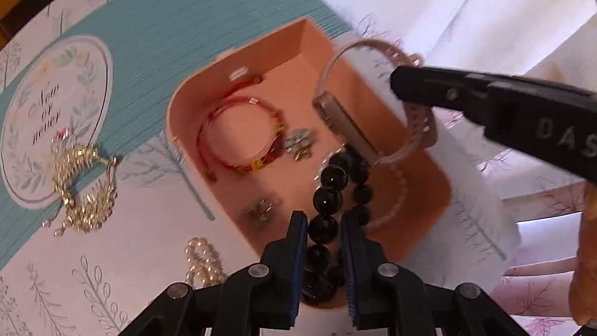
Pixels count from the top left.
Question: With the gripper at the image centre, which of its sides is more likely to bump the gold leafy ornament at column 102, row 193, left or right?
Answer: left

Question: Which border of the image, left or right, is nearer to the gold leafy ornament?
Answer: left

